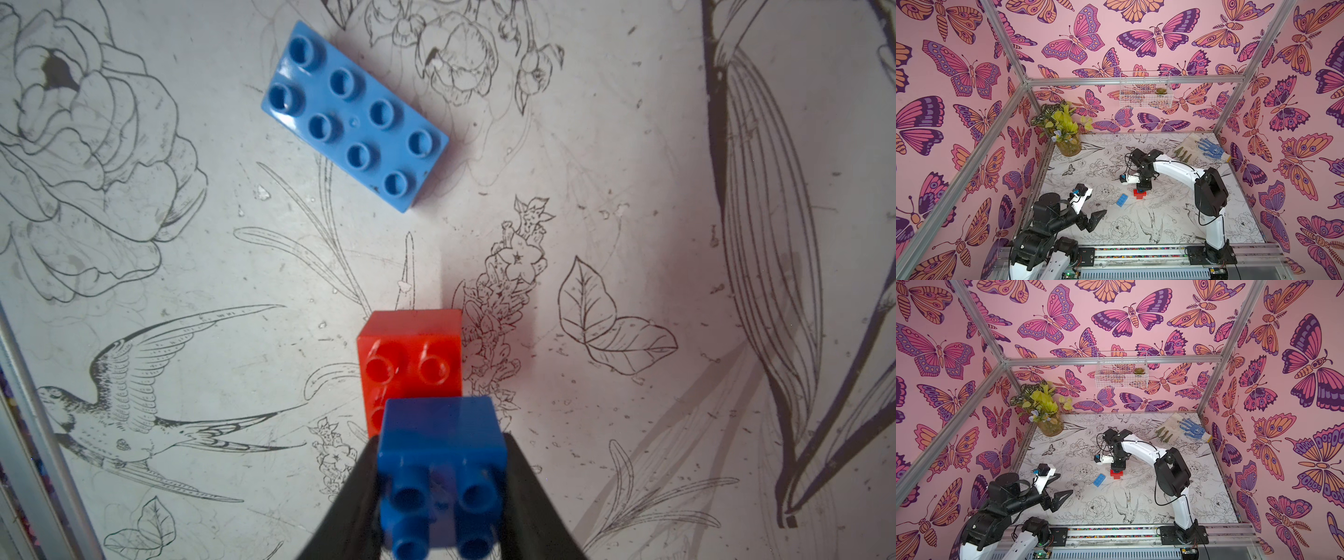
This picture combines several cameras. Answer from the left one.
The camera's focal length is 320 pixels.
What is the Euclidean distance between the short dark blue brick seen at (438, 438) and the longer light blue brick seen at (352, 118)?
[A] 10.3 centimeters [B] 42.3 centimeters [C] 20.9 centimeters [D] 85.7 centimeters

[A] 10.3 centimeters

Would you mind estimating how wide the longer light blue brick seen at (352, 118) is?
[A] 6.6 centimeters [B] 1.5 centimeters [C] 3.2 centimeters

[C] 3.2 centimeters

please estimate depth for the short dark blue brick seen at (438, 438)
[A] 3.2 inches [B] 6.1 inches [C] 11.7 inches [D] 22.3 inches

[A] 3.2 inches

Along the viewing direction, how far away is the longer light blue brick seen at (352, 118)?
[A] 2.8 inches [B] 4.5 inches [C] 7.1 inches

[B] 4.5 inches

